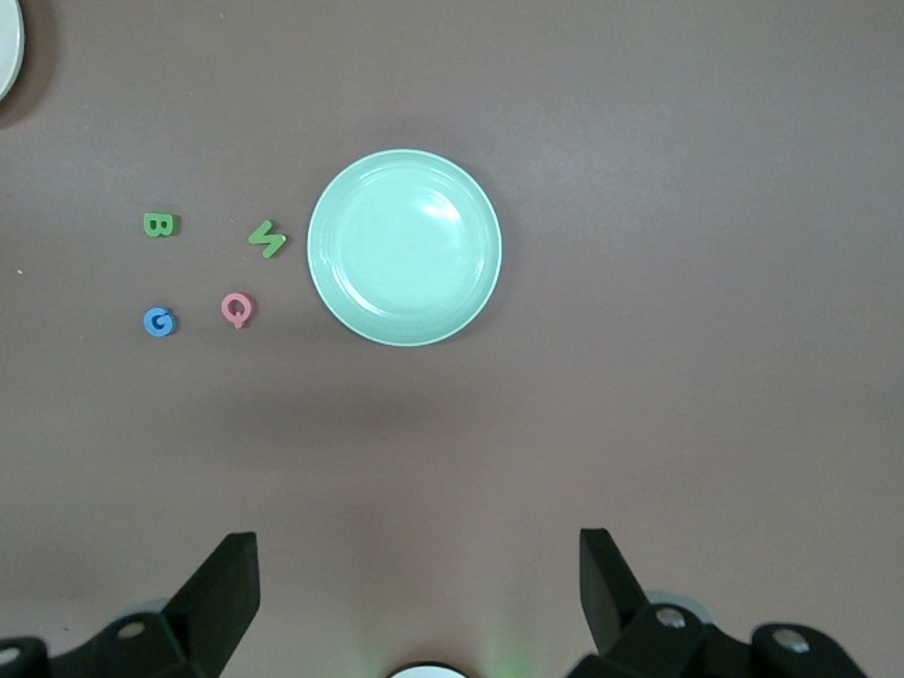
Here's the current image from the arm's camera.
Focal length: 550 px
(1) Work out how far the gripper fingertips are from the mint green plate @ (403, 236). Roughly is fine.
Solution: 45 cm
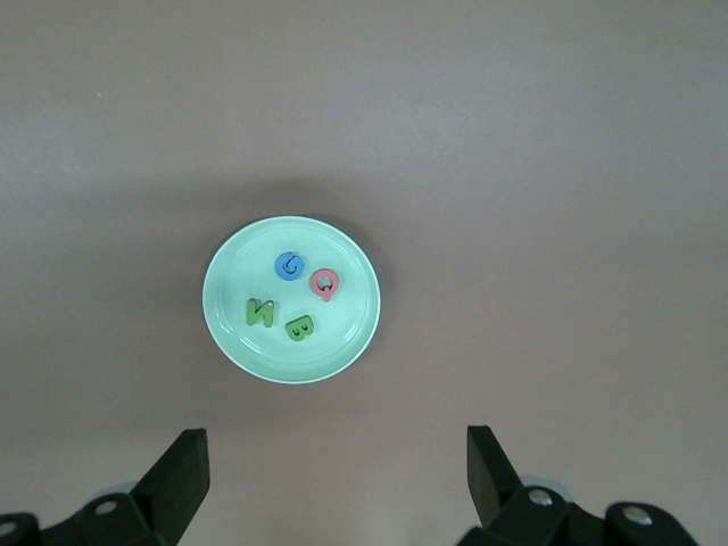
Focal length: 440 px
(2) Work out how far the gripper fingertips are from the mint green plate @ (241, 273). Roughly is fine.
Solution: 37 cm
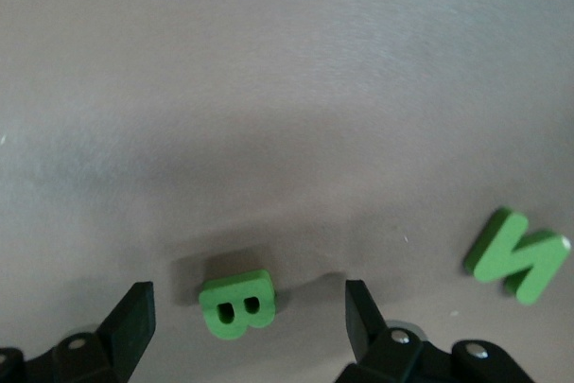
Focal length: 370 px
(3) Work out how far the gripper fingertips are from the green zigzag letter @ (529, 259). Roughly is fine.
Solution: 12 cm
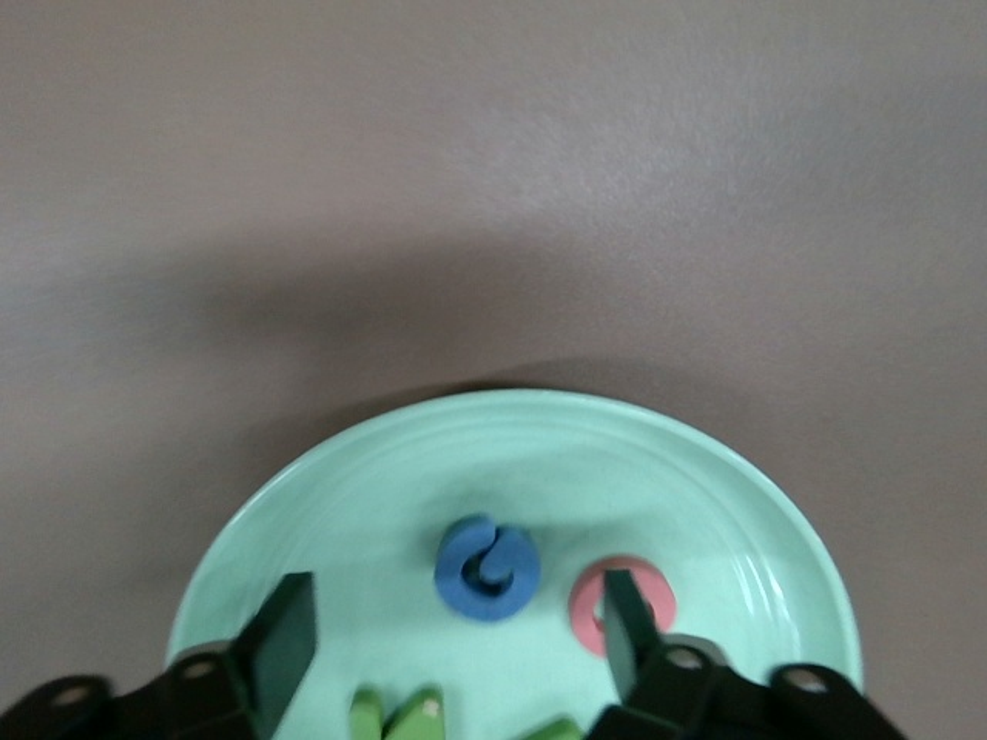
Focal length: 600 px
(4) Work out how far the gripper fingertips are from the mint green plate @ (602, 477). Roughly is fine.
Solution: 5 cm
